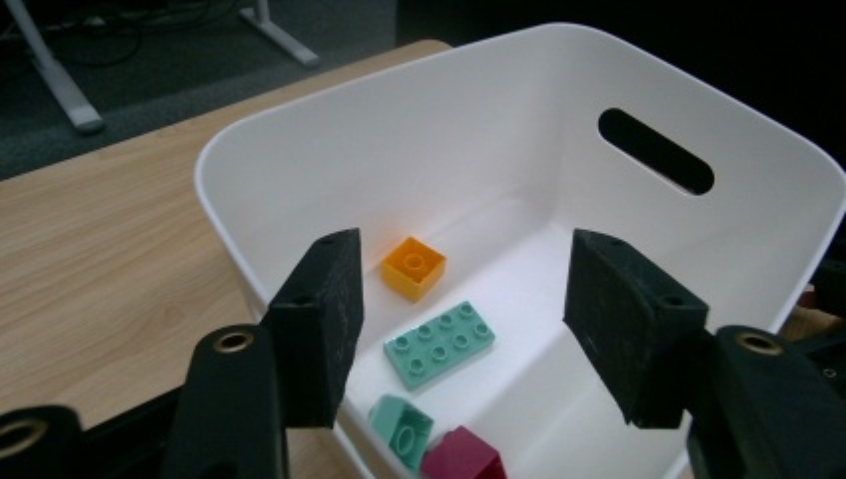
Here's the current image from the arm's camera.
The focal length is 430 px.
Could a parallel gripper set to 1.3 centimeters close around the teal brick at 441,344? Answer yes or no. Answer: no
At what distance from the camera does the teal brick at 441,344 appear? Reply in plain English. Answer: The distance from the camera to the teal brick at 441,344 is 26.2 centimeters.
Next: overall length of the teal brick at 441,344. Reply in plain English. Answer: At full length, the teal brick at 441,344 measures close to 6.1 centimeters.
